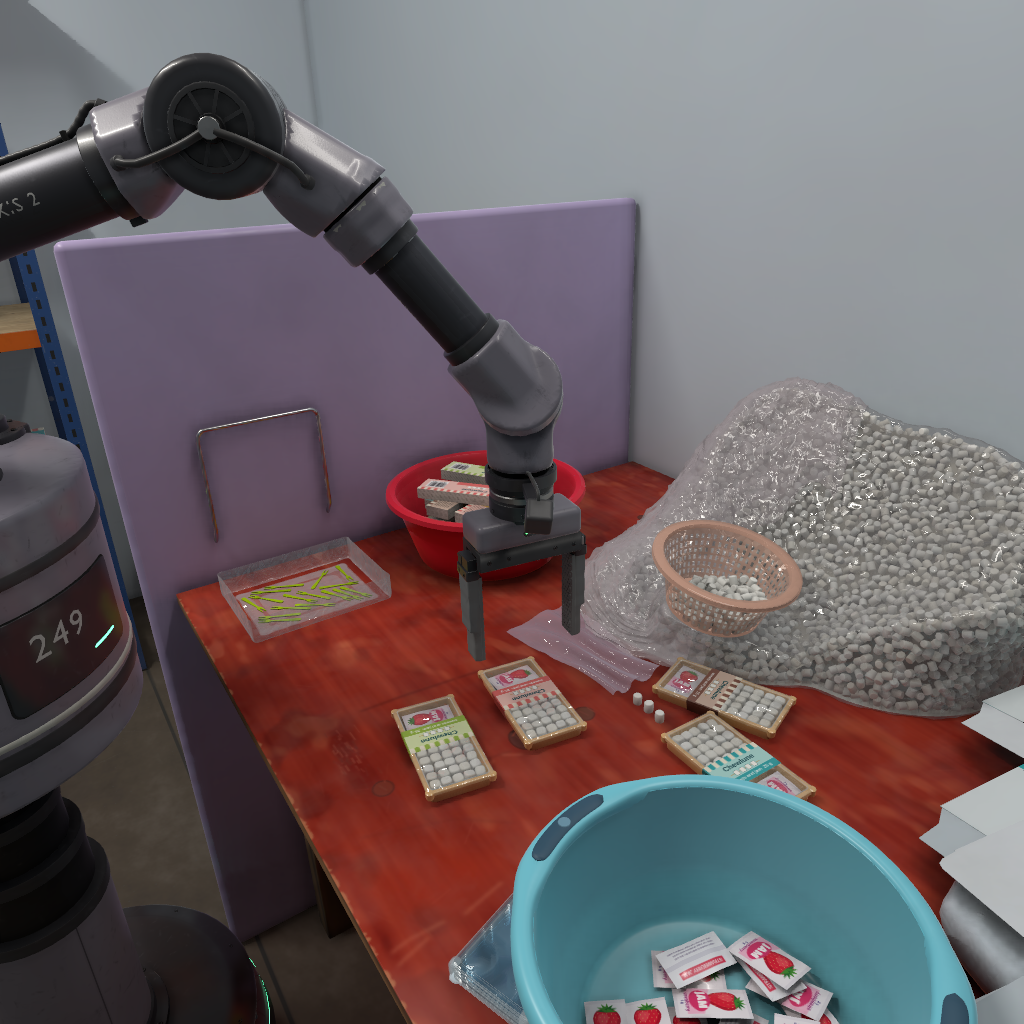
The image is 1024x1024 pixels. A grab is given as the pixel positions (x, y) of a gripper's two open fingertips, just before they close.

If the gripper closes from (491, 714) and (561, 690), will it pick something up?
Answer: Yes

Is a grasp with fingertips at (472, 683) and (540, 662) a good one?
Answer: No

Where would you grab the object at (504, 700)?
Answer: [[491, 717], [565, 694]]

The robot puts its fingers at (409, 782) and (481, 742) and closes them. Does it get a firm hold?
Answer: Yes

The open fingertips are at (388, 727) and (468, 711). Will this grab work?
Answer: No

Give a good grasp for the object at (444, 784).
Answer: [[398, 762], [482, 737]]

